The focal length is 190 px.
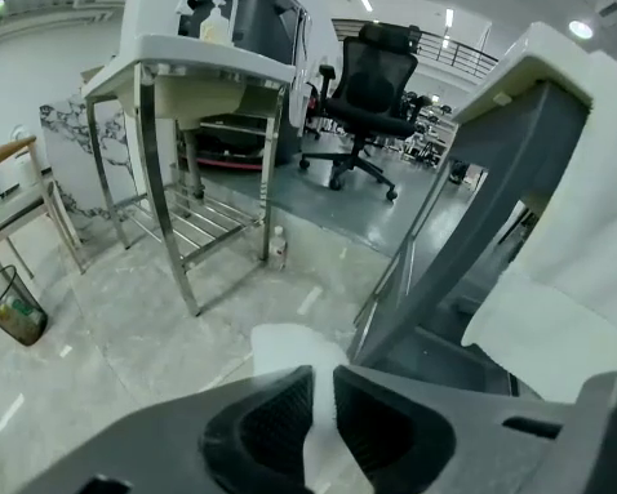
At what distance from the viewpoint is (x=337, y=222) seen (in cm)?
79.5

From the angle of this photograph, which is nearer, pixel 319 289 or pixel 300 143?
pixel 319 289

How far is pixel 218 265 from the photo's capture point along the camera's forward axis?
901 millimetres

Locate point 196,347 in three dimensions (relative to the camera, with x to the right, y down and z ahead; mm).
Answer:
(-399, 343, 581)

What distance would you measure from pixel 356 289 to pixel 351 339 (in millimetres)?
211

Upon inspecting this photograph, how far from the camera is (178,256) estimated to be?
1.643 ft

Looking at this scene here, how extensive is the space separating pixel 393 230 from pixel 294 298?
537 mm

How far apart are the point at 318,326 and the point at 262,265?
409 millimetres

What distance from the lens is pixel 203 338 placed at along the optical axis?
611mm

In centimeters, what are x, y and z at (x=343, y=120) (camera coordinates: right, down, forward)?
(17.6, -66.7, 93.4)

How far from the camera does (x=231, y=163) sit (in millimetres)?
972

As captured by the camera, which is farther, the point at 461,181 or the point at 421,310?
the point at 461,181

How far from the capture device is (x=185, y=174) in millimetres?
999

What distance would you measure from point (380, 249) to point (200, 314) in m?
0.735

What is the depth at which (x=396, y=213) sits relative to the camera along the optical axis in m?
1.011

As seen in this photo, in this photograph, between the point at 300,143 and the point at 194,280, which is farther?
the point at 300,143

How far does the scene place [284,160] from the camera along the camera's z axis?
1.316 m

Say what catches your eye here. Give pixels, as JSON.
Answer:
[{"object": "limp towel", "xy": [288, 348]}]
